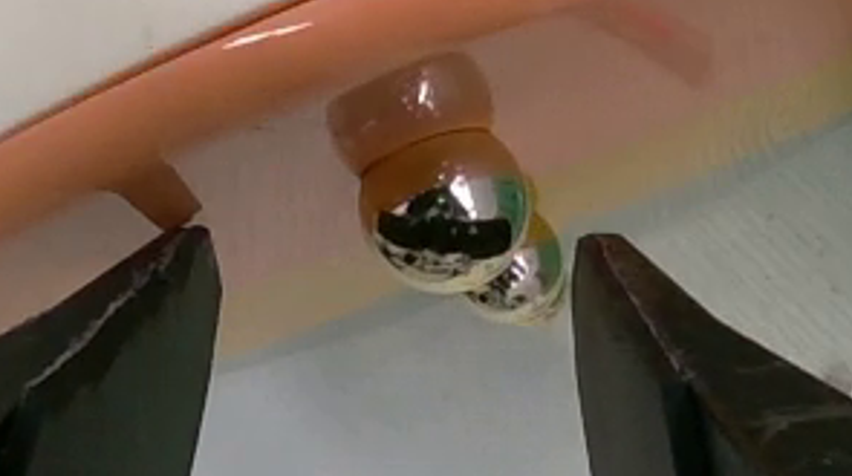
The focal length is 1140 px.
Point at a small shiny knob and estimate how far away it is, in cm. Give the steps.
Pixel: (443, 203)
Edge pixels: (379, 252), (520, 173)
Size in the image = √((520 - 379)² + (252 - 173)²) = 162 px
True size ≈ 2.1 cm
Depth = focal length · true size / size in the image = 1140 · 2.1 / 162 = 14.8 cm
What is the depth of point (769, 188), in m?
0.35
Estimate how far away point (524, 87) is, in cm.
14.7
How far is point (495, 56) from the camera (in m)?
0.13
